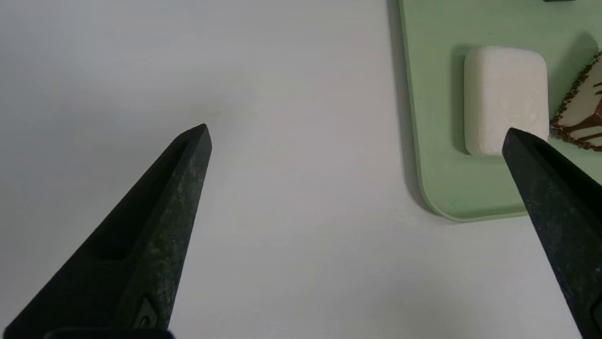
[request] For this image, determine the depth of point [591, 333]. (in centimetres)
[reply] 8.2 cm
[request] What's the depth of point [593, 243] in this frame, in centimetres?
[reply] 7.9 cm
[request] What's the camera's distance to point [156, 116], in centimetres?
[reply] 27.8 cm
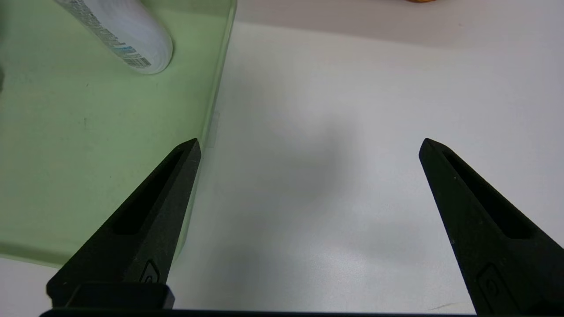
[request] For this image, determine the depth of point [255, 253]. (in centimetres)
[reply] 21.9 cm
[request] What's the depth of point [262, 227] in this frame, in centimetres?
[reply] 22.2 cm
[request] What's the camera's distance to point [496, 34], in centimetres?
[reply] 24.3 cm
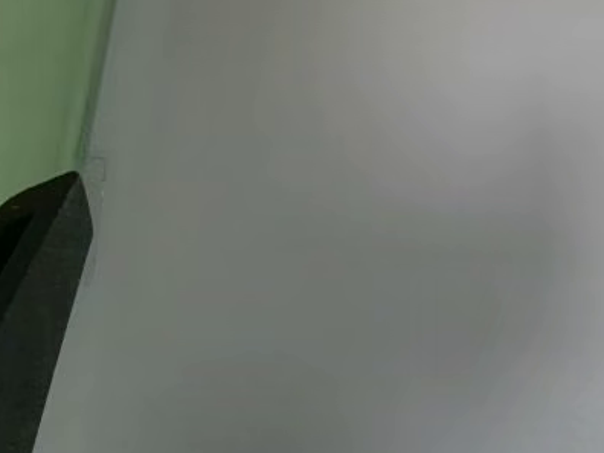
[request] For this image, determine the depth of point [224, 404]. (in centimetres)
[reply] 22.7 cm
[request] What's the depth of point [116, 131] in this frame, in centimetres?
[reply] 24.1 cm
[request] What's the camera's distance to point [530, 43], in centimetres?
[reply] 23.4 cm
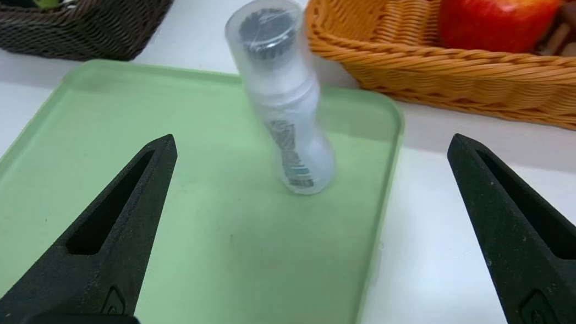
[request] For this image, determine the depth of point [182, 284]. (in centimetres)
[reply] 26.9 cm
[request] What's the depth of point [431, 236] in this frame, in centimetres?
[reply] 25.5 cm
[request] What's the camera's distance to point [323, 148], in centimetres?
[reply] 24.7 cm
